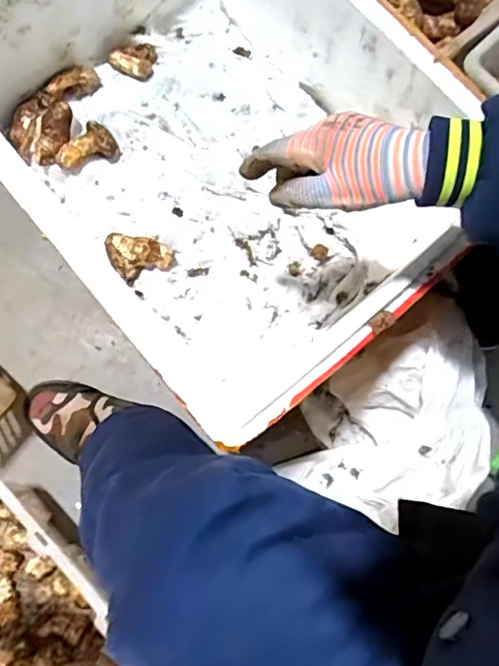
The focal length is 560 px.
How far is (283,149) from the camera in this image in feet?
1.393

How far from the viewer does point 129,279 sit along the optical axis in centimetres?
72.8

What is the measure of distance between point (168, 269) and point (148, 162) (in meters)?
0.152

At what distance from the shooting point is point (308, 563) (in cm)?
39.4

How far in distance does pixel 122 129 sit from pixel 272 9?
0.249 m

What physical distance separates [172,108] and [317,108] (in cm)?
19.5

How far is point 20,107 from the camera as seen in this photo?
2.288 ft

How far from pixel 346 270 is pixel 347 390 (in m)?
0.163

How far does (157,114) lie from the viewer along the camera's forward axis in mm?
740

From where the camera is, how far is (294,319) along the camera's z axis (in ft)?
2.330

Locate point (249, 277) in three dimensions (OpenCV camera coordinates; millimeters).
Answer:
(-1, -72, 719)

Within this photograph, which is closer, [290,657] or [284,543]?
[290,657]

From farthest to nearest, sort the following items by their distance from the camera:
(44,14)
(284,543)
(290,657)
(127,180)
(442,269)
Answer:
(127,180), (44,14), (442,269), (284,543), (290,657)

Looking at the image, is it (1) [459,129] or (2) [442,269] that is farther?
(2) [442,269]

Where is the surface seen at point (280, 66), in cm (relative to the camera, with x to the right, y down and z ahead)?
(4.3, -36.9, 75.4)

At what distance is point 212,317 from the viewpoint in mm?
702

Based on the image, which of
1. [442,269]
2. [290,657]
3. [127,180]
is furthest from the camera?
[127,180]

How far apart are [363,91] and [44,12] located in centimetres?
39.1

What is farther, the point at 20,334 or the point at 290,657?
the point at 20,334

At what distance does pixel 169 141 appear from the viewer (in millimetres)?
745

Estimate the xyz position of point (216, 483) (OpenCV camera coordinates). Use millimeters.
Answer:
(-24, 106, 404)

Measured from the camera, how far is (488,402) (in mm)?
849

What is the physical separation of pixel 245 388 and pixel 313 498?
0.236 metres
